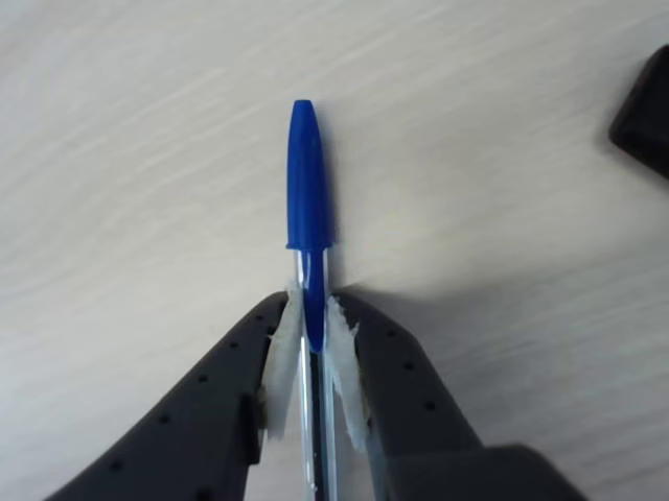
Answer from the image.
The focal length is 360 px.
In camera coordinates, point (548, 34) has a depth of 93 mm.
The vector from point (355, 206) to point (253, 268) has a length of 40 mm.
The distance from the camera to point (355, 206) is 109 mm.
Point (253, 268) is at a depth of 122 mm.
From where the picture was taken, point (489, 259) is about 103 mm away.
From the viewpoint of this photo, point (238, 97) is 113 mm away.
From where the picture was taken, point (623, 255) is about 97 mm away.
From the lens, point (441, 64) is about 99 mm away.
